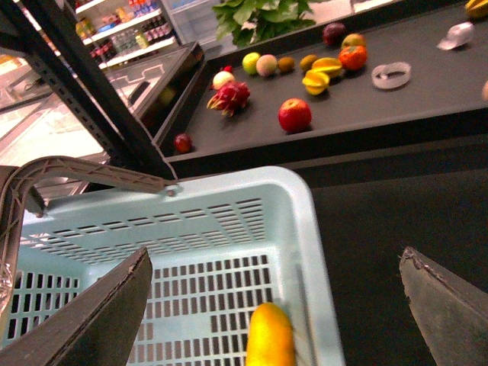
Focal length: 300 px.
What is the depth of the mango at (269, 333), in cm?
34.0
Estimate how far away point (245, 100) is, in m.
1.08
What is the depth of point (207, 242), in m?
0.41
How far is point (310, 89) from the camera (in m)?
0.98
